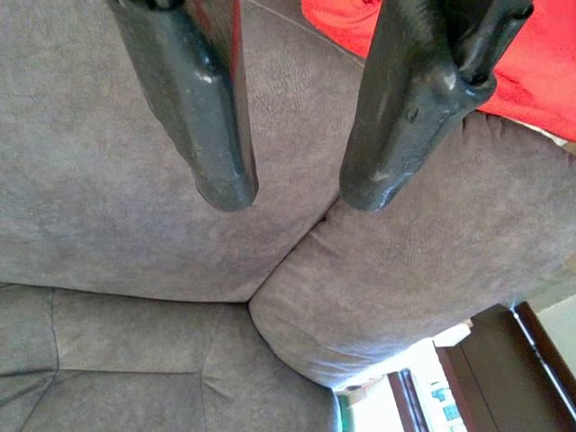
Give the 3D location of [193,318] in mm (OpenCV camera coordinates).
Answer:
(-173, 184, 640)

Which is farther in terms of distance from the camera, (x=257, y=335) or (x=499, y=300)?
(x=257, y=335)

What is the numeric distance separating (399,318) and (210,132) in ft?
1.62

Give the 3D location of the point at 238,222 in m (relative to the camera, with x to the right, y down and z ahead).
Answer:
(-0.069, 0.009, 0.478)

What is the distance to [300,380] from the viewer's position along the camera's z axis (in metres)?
0.68

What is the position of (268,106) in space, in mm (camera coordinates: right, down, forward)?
(-22, -114, 369)

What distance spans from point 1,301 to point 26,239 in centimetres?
17.7

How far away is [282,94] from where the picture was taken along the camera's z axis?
366 mm

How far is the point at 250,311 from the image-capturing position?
69.6 centimetres

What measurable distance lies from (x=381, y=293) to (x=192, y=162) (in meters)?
0.44

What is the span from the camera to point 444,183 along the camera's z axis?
14.31 inches

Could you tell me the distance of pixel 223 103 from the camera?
58mm

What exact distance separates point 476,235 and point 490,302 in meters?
0.15

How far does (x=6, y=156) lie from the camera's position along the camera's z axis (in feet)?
1.19

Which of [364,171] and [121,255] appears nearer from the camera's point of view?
[364,171]

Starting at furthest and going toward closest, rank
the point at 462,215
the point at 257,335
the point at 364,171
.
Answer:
the point at 257,335 → the point at 462,215 → the point at 364,171

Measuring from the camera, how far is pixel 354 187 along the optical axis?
0.10m

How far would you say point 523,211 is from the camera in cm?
35.5

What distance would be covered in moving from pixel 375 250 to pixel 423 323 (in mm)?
152

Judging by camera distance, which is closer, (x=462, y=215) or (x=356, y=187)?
(x=356, y=187)

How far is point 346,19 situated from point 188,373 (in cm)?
58.9

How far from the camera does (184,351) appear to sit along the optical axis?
0.61 m

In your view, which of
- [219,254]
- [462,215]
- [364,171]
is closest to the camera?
[364,171]
